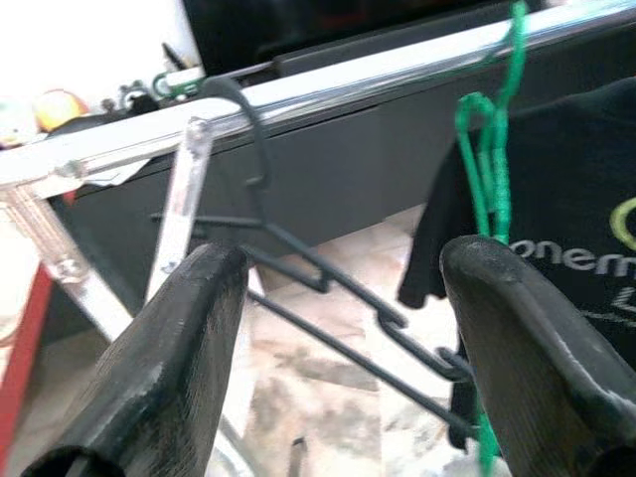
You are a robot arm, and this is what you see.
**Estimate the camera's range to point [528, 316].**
around 0.067 m

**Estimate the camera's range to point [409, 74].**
around 0.238 m

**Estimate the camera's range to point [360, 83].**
around 0.234 m

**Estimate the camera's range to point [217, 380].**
around 0.076 m

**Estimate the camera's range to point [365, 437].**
around 0.896 m

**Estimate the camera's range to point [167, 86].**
around 1.048 m

